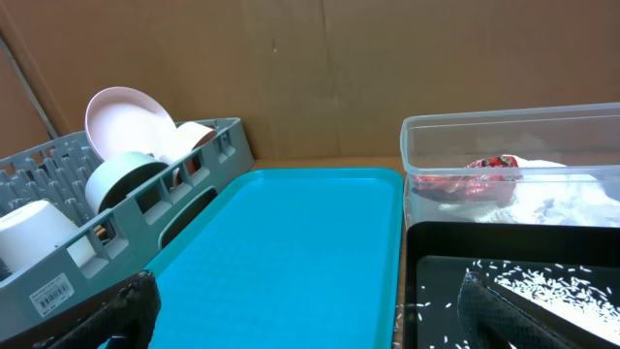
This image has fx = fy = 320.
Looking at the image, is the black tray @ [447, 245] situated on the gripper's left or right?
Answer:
Right.
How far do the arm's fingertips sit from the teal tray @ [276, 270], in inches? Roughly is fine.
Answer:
Approx. 11 in.
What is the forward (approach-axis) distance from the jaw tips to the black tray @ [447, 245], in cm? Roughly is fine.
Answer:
Approx. 21 cm.
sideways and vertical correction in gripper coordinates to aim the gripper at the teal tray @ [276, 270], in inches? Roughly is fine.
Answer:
1 in to the left, 7 in down.
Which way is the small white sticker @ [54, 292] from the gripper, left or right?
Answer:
Left.
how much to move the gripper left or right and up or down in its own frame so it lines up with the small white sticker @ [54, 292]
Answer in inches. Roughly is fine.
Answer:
9 in to the left, 6 in down.
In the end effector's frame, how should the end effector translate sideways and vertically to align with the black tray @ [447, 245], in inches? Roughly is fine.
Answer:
6 in to the right, 6 in down.
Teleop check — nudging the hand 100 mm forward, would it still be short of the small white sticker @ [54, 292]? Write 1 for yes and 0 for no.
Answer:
1
